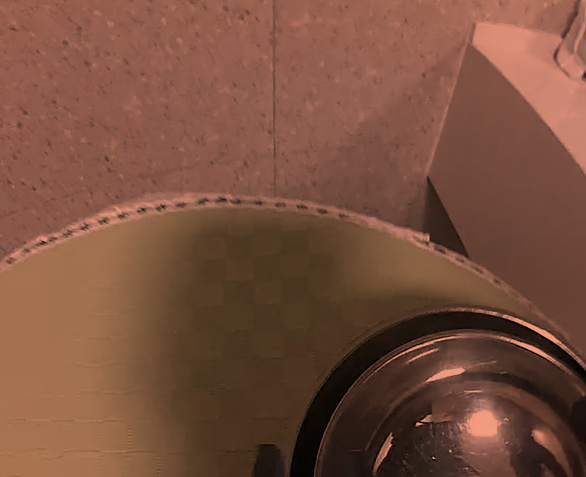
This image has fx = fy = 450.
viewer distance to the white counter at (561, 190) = 63.2 centimeters.
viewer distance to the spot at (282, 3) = 73.2 centimeters.
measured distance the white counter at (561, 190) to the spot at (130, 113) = 78.3 centimeters.
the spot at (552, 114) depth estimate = 65.9 centimeters.
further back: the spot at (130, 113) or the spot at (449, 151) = The spot at (449, 151).
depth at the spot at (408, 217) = 126.0 centimeters.
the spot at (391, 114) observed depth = 97.2 centimeters.
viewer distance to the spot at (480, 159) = 87.1 centimeters.
